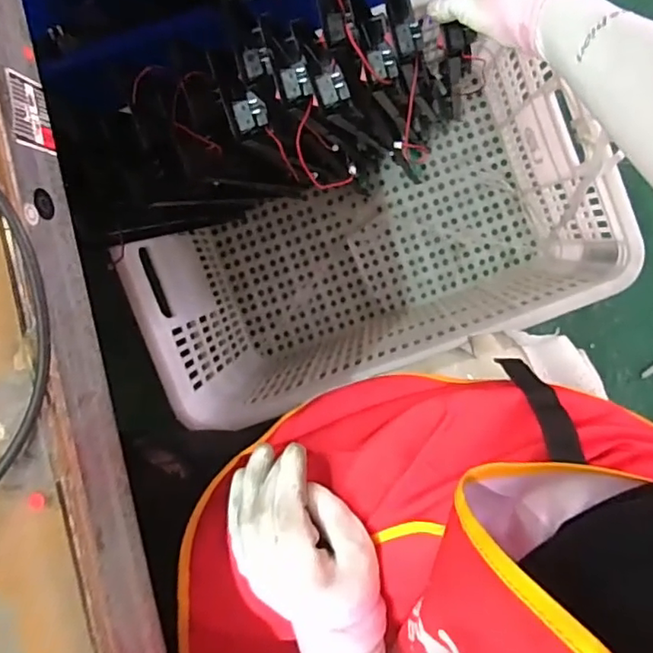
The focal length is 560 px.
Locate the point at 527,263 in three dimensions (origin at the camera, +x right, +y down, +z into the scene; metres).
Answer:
(0.375, -0.121, 1.010)

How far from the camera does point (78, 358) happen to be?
1.110ft

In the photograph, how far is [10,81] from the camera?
0.314 m

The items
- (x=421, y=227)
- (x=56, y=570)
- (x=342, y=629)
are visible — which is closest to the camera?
(x=56, y=570)

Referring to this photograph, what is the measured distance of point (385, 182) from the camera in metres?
1.008

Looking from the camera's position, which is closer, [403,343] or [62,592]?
[62,592]

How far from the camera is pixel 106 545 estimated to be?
1.119ft

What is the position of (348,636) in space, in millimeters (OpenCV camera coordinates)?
(16, 202, 399)

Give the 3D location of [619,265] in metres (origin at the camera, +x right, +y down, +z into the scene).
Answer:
(0.369, -0.079, 0.674)

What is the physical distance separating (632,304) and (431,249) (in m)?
0.378

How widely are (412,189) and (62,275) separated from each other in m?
0.779

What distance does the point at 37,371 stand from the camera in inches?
11.74

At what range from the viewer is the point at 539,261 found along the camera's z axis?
99.4cm

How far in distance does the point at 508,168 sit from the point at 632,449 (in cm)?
71.6

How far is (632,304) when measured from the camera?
38.82 inches

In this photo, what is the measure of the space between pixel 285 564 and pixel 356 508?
0.060m

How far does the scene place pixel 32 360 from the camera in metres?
0.300

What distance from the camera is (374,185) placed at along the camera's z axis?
3.314ft

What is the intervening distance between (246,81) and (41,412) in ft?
1.184

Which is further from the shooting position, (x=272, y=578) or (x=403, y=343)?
(x=403, y=343)

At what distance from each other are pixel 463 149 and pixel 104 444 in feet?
2.774

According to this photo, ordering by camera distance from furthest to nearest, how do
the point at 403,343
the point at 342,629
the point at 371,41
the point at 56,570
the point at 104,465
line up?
1. the point at 403,343
2. the point at 371,41
3. the point at 342,629
4. the point at 104,465
5. the point at 56,570

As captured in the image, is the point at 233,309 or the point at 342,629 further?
the point at 233,309
